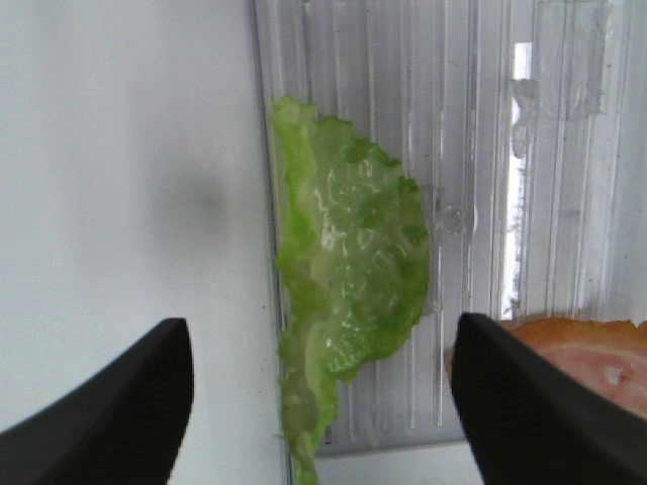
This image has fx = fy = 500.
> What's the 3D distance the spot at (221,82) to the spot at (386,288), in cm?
8.9 centimeters
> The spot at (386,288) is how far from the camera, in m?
0.177 meters
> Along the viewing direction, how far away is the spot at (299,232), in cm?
10.6 centimeters
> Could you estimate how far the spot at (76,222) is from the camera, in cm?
16.6 centimeters
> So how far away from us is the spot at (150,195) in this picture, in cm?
16.7 centimeters
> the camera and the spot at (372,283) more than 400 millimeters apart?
no
